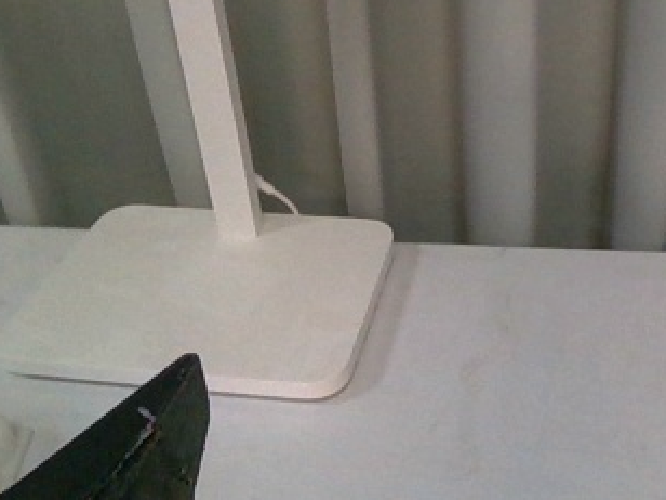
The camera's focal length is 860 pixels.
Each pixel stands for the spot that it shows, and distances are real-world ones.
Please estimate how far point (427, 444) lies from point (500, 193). 21.9 centimetres.
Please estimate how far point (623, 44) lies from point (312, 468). 32.2 centimetres.
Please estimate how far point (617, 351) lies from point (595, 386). 3.3 centimetres.
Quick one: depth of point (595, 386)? 46.3 centimetres.
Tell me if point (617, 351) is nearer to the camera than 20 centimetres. No.
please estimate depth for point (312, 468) 44.5 centimetres.
